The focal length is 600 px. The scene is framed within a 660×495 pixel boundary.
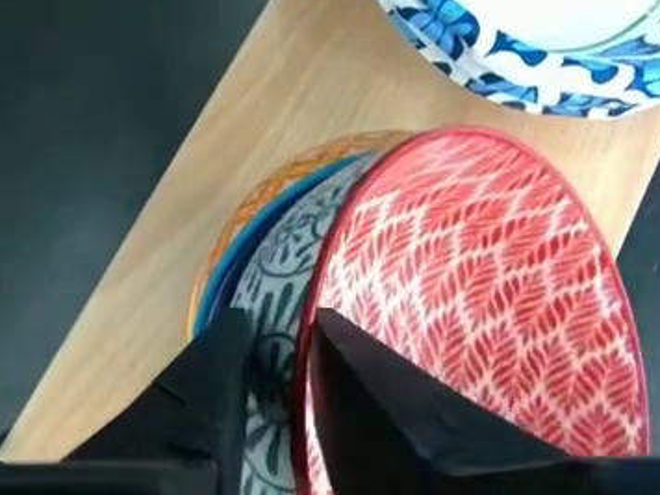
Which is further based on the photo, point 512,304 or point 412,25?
point 412,25

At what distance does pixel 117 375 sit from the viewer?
0.229 metres

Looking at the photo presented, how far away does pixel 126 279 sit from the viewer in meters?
0.234

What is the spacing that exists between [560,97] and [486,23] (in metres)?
0.040

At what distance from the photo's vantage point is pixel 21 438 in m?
0.216

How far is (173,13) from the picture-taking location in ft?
0.970

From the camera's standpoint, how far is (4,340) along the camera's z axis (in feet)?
0.835

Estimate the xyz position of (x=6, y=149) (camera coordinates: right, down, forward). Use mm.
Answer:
(-152, -47, 265)

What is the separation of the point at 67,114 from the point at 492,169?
21.1 centimetres

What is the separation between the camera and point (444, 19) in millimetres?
219

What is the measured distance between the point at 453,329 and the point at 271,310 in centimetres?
6.9

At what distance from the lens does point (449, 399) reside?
0.075 m

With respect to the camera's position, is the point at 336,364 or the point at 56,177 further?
the point at 56,177

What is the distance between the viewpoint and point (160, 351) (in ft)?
0.769

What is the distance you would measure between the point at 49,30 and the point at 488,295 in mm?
242

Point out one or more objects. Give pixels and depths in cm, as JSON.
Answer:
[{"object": "red patterned bowl", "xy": [479, 299], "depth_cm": 16.6}]

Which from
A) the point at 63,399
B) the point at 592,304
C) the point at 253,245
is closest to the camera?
the point at 253,245

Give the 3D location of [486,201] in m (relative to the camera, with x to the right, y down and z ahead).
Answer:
(0.038, -0.012, 0.157)
